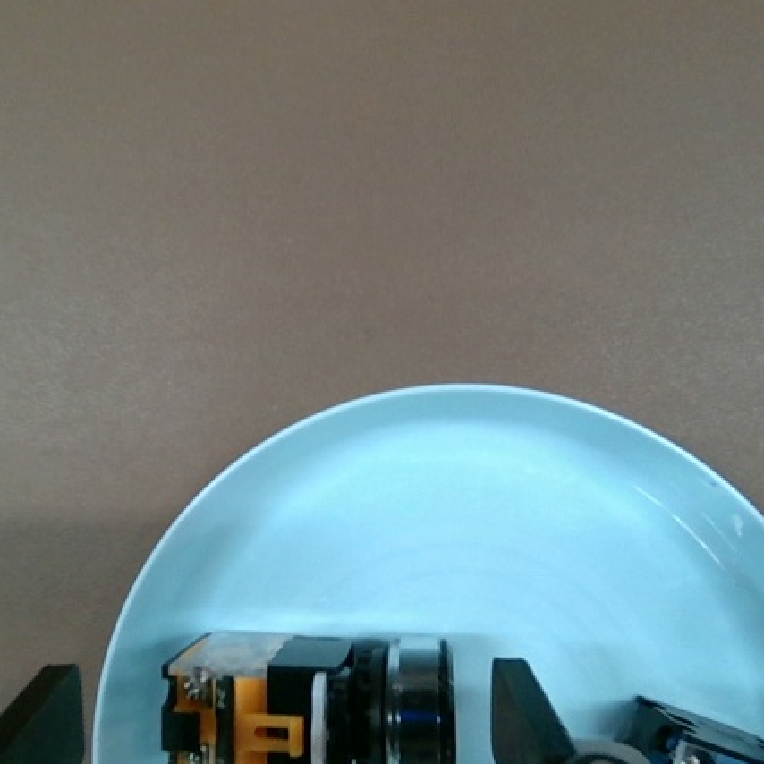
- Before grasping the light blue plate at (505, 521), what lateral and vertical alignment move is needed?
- right: 5.5 cm, up: 3.3 cm
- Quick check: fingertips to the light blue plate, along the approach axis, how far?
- 1.9 cm
